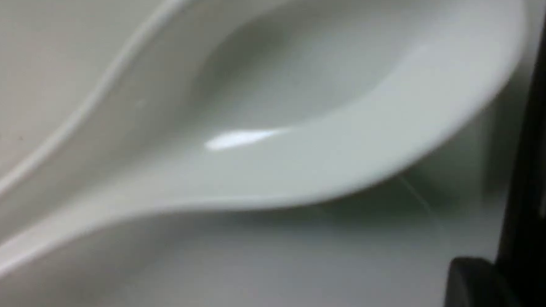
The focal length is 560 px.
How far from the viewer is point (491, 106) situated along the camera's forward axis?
0.115 metres

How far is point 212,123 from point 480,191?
0.060 meters

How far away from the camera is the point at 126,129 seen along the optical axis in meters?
0.120

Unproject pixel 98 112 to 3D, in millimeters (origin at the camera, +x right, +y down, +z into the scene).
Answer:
(-35, -8, 117)

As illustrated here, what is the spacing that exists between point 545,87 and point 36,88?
0.330 feet

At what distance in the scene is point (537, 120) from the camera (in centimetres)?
10.7

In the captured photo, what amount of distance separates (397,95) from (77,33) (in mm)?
65

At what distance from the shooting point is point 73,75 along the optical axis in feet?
0.376

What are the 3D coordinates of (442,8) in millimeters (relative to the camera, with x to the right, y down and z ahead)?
(35, -29, 112)

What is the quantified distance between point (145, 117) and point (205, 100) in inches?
0.50

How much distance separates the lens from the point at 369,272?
126 millimetres

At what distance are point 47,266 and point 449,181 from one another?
9.1 centimetres

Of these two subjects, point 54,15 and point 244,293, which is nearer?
point 54,15

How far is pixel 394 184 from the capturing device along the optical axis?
119mm

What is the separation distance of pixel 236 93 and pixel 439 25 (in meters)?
0.045

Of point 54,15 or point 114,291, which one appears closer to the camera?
point 54,15

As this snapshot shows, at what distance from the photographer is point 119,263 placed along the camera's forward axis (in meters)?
0.129

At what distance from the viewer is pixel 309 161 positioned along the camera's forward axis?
0.119 m

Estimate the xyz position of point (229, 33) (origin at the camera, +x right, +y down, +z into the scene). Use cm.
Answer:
(-0.9, -2.4, 11.3)

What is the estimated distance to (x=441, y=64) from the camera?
0.375ft
